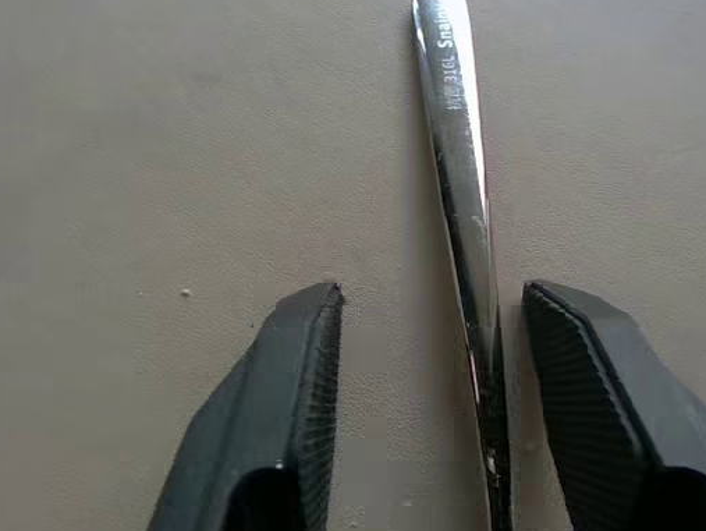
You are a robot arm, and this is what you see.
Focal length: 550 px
From where this photo was taken, how far away is the spoon @ column 460, row 190?
1: 6 cm 2: 11 cm
=> 2
How far does point column 160, row 425 lie from the point of view of this shot?
1: 10 cm 2: 3 cm 3: 6 cm
=> 1
Which is at a greater distance from the camera, point column 481, row 81 or point column 444, row 339?
1: point column 444, row 339 2: point column 481, row 81
=> 2
